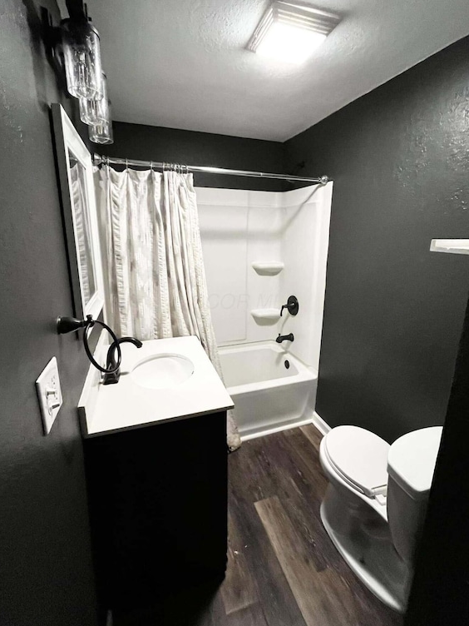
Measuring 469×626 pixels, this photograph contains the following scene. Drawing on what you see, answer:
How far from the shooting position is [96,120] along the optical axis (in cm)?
103

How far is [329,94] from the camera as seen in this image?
5.07 feet

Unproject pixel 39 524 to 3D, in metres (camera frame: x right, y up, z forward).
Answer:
(-0.37, -0.39, 0.55)

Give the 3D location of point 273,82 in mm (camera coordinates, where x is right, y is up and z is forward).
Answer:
(218, 1264, 1433)

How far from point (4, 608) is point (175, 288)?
1640 millimetres

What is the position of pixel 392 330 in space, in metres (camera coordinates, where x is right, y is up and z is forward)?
(0.90, -0.09, 1.52)

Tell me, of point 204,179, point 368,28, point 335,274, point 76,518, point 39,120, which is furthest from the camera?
point 204,179

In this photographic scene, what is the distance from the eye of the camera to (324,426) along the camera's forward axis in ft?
7.15

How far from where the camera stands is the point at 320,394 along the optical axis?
7.32 ft

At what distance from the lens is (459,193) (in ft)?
3.74

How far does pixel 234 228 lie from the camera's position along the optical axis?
8.15ft

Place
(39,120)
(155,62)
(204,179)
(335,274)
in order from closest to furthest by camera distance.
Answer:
(39,120) < (155,62) < (335,274) < (204,179)

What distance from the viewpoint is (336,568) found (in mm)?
1332

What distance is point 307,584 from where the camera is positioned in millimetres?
1277

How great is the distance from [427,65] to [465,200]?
0.68 metres

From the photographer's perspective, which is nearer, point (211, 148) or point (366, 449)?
point (366, 449)

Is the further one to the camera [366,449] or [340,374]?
[340,374]

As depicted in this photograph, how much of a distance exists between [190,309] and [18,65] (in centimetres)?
152

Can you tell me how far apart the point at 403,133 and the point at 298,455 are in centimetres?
209

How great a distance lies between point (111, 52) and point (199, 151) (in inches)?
40.7

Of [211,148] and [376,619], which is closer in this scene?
[376,619]

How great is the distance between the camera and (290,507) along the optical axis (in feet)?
5.31

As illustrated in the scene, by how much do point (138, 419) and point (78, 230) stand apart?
30.0 inches
